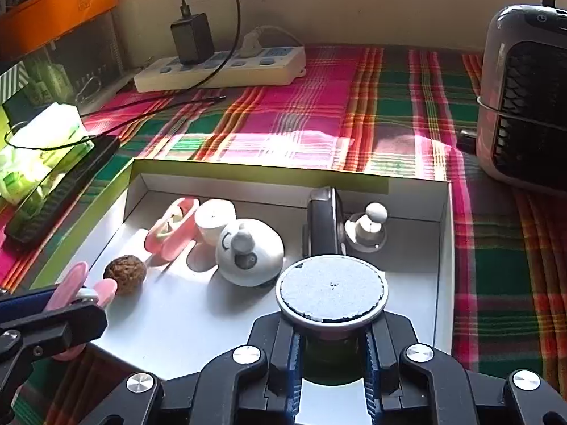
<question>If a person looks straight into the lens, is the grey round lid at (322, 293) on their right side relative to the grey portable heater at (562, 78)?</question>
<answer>Yes</answer>
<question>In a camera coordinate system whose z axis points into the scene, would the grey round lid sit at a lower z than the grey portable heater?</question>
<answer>Yes</answer>
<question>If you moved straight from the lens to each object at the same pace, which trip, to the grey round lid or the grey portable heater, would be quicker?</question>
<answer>The grey round lid</answer>
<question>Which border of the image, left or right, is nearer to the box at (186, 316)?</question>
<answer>Left</answer>
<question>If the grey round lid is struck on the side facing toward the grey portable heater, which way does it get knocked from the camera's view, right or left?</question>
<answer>Left</answer>
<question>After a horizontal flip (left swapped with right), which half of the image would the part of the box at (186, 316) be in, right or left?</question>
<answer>Right</answer>
